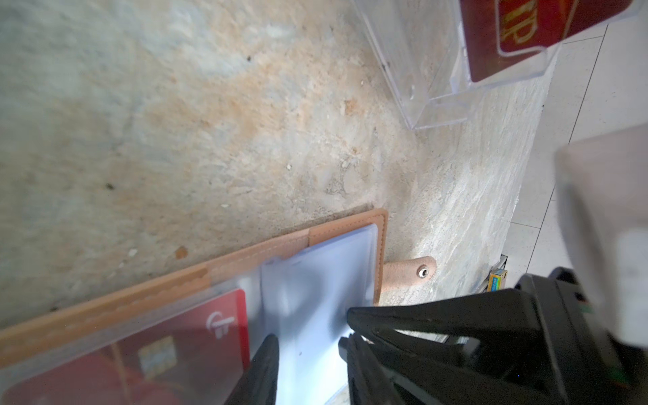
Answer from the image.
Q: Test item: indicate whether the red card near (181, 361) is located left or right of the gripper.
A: left
